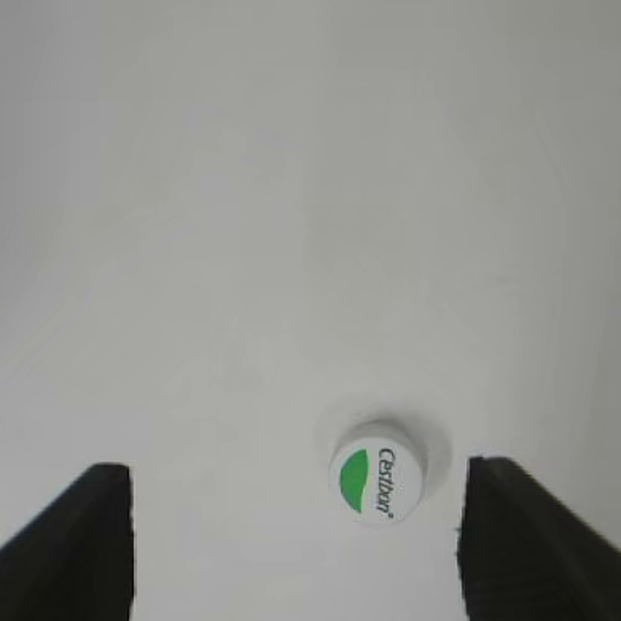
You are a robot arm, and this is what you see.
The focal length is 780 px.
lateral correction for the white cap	right
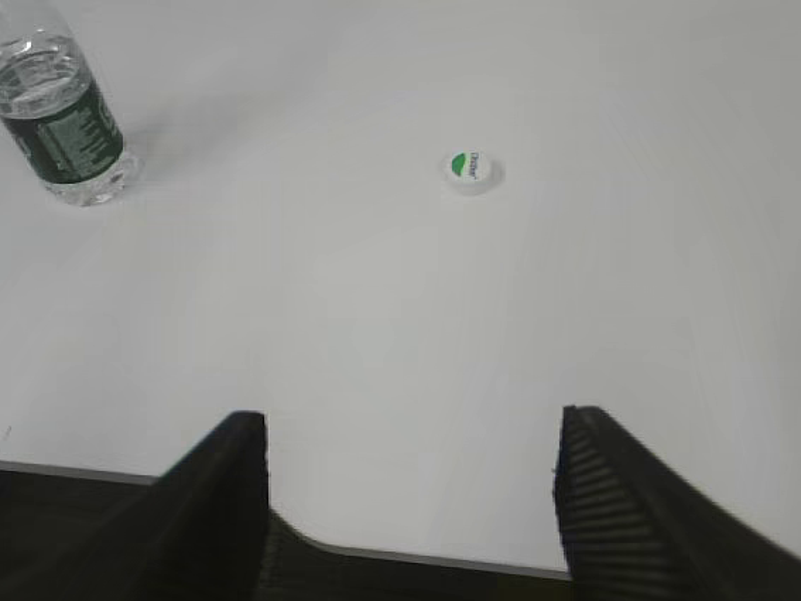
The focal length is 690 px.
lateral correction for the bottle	left
